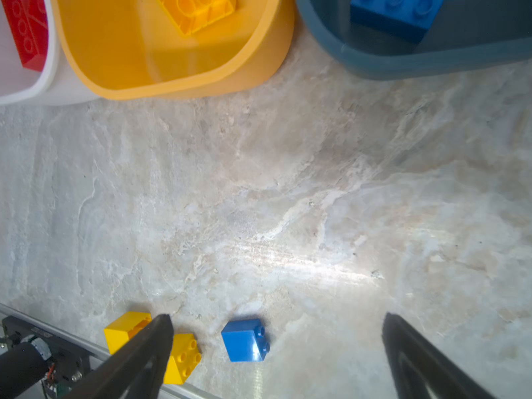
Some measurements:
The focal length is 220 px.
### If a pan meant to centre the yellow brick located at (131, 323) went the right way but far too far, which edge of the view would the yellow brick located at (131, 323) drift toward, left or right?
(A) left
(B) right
B

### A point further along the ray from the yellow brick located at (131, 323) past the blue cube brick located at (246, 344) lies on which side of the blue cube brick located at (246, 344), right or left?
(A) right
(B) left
A

